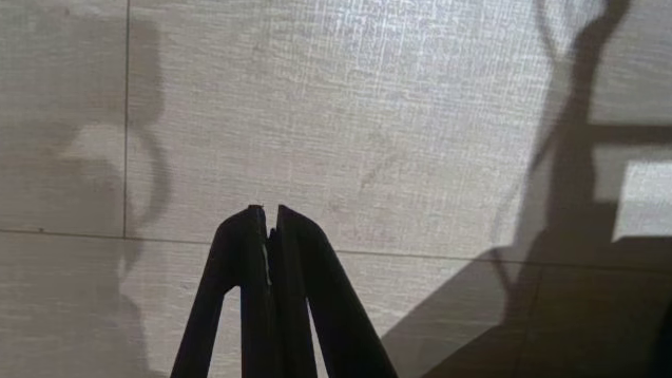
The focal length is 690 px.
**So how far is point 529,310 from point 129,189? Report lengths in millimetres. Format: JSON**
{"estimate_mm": 287}

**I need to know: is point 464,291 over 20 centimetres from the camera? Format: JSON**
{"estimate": true}

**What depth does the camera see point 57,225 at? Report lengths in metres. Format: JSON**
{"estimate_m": 0.427}

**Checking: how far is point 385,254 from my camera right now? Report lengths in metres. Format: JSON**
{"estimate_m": 0.471}

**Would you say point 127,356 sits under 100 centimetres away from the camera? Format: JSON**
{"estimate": true}

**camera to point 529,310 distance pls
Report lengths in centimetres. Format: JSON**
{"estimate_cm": 50.1}

